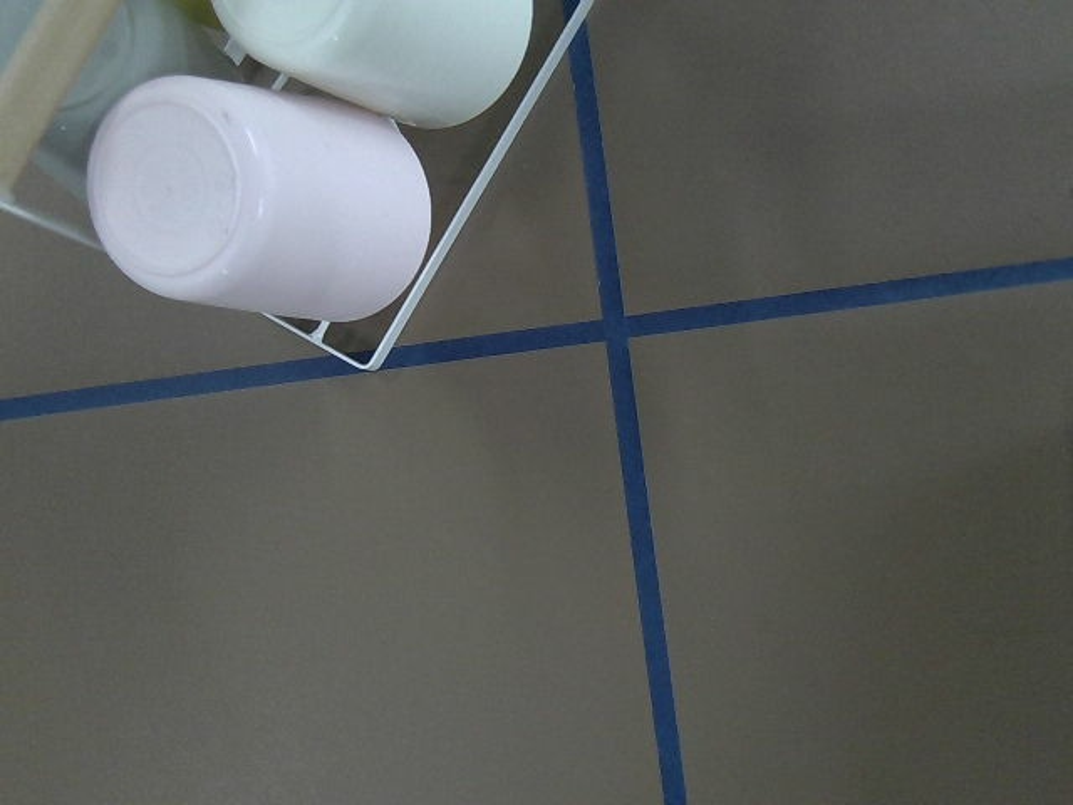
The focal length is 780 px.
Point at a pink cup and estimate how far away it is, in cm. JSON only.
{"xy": [240, 197], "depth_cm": 19.7}
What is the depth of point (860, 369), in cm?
34.4
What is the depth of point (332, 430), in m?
0.359
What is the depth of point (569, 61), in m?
0.355
